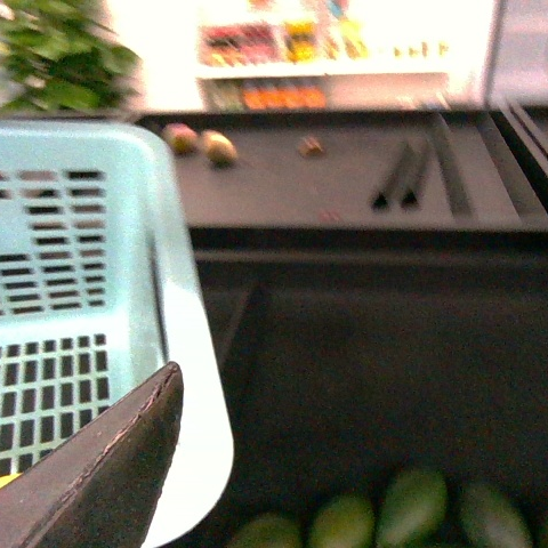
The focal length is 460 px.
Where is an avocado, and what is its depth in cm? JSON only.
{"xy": [416, 497], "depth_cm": 45.0}
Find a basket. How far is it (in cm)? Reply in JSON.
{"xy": [83, 297], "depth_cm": 38.0}
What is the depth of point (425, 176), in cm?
116.3
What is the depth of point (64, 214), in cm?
33.1
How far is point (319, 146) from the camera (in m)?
1.32
